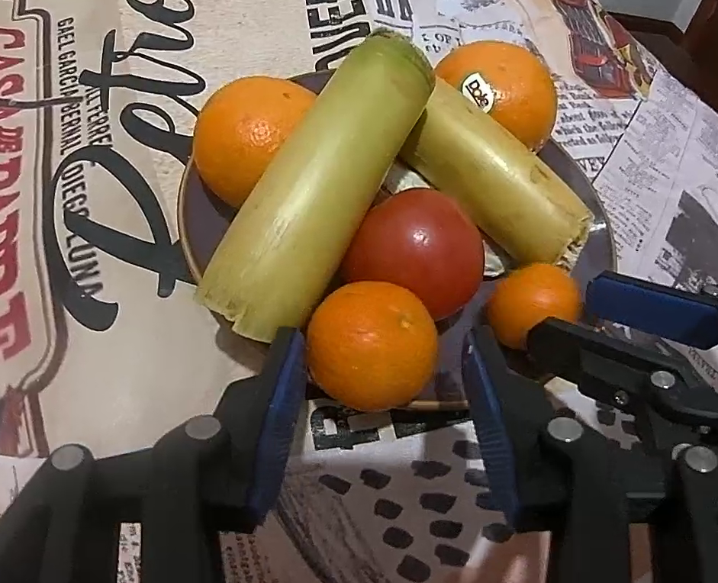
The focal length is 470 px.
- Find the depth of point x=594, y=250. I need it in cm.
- I'd estimate 19.5 centimetres.
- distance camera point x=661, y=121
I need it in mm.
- Looks like 274 millimetres.
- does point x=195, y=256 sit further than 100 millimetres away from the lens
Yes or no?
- yes
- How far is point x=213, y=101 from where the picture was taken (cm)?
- Maybe 16.2 centimetres.
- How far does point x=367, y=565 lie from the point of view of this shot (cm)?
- Roughly 13.7 centimetres.
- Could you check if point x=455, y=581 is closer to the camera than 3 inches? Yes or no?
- no
